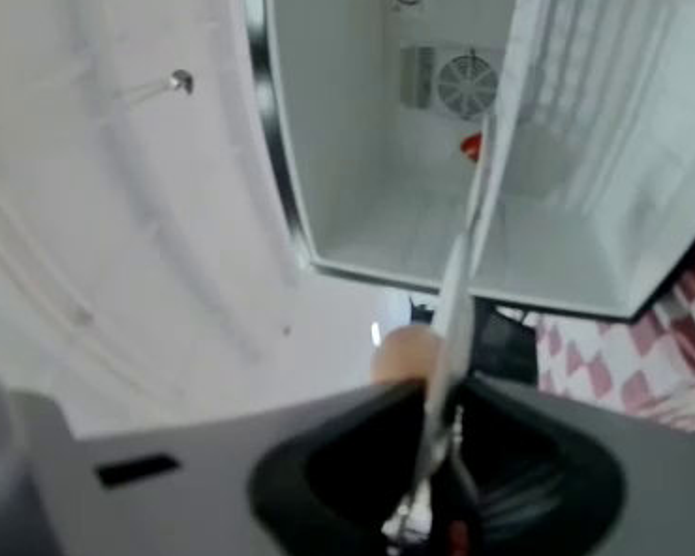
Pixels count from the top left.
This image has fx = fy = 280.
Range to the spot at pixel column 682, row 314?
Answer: around 17 cm
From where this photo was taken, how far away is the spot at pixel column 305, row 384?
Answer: around 402 cm
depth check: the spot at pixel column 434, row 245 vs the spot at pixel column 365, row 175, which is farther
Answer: the spot at pixel column 365, row 175
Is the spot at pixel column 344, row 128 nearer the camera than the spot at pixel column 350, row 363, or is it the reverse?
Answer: the spot at pixel column 344, row 128
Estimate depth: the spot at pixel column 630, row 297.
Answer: around 23 cm
